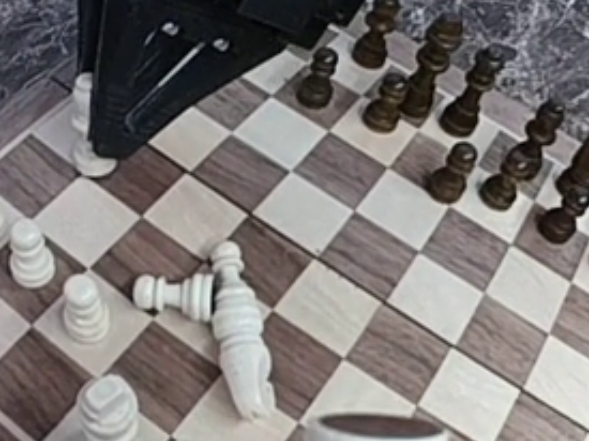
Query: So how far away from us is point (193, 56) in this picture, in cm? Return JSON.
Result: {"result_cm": 24.9}
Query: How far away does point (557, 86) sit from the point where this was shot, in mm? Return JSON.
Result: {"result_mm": 405}
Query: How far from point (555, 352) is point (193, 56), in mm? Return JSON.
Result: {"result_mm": 176}
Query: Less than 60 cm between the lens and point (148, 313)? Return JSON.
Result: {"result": true}
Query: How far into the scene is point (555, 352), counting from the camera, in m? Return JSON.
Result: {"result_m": 0.271}
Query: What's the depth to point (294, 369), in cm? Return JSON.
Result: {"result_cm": 25.0}
